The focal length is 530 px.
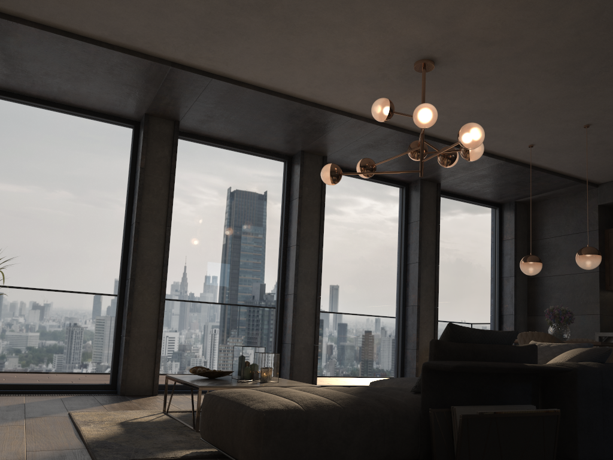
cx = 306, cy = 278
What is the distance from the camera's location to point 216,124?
593cm

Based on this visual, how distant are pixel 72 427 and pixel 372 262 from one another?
472 centimetres

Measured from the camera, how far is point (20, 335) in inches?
207

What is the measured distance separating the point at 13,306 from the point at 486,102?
5103 mm

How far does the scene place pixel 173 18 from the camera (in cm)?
407

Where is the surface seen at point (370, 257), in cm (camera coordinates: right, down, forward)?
(89, -29, 735)

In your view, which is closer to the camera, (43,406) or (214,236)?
(43,406)

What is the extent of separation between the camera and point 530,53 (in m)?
4.30

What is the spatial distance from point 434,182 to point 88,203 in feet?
15.3

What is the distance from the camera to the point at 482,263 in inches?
329

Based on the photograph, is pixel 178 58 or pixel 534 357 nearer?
pixel 534 357

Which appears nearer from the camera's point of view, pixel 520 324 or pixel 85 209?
pixel 85 209

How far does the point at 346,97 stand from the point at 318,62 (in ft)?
2.27

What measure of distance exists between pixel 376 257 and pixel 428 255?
0.76 m

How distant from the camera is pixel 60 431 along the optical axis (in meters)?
3.35

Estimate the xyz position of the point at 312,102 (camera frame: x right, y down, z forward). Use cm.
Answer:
(6, -179, 537)

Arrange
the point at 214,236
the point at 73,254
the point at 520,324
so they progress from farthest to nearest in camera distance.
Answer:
the point at 520,324, the point at 214,236, the point at 73,254

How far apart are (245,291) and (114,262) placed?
155cm

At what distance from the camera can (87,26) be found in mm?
4232

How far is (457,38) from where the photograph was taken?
4.14m

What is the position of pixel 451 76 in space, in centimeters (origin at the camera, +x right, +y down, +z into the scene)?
(130, -180, 474)

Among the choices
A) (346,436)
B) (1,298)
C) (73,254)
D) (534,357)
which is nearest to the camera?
(346,436)

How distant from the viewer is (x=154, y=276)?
566cm
